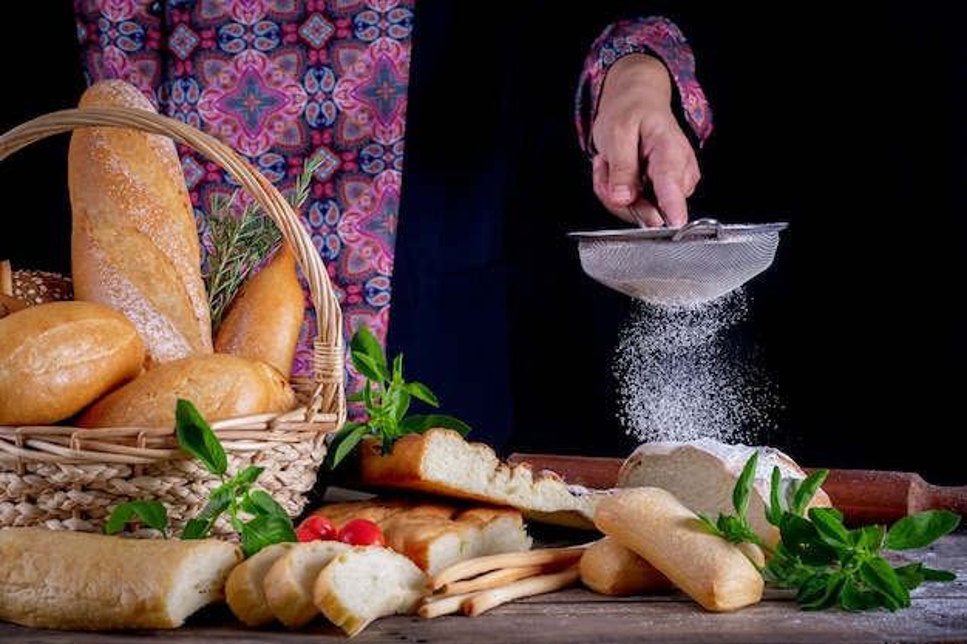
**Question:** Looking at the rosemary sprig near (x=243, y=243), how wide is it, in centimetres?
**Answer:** 5.8

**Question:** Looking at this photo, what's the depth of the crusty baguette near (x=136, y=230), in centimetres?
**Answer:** 128.0

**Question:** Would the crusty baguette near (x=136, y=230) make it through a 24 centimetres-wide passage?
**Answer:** Yes

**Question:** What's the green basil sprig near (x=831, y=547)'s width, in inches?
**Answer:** 3.5

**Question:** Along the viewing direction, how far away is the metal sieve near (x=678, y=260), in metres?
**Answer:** 1.412

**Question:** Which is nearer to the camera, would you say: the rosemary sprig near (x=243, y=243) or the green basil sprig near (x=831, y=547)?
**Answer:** green basil sprig

